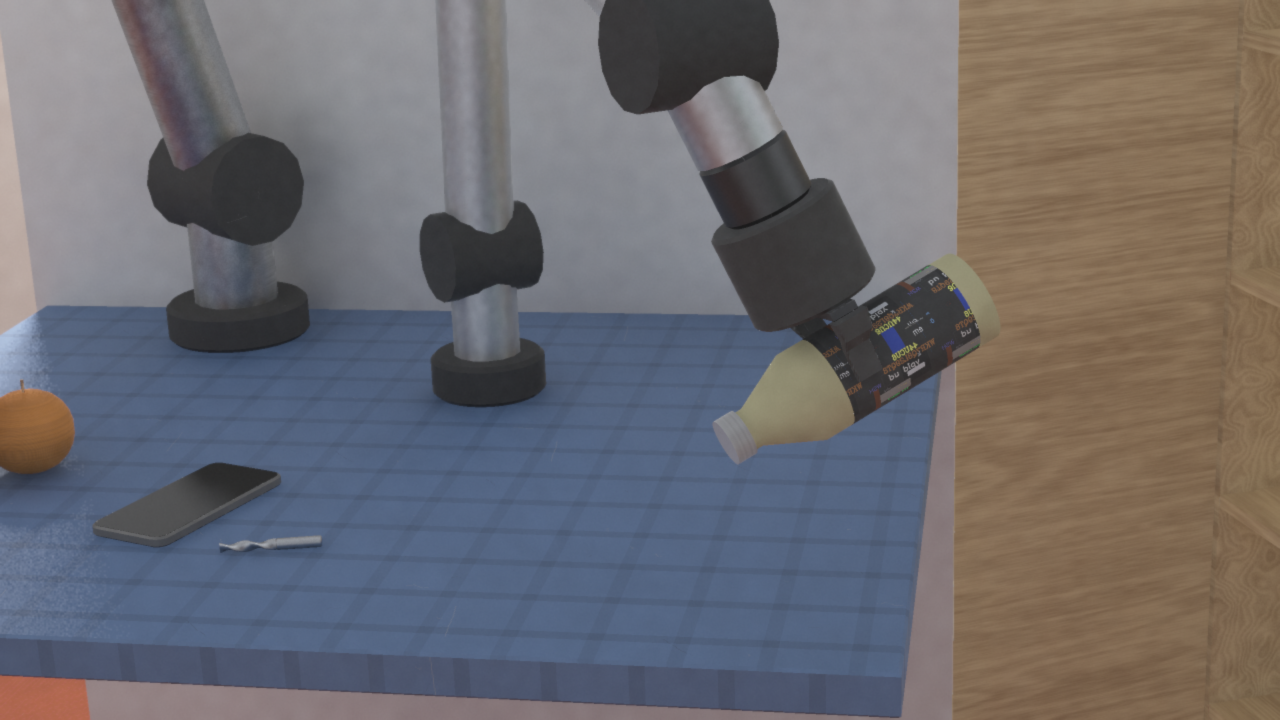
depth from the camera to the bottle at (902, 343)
125 cm

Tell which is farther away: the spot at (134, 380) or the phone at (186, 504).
the spot at (134, 380)

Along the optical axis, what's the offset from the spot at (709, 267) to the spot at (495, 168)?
-26 cm

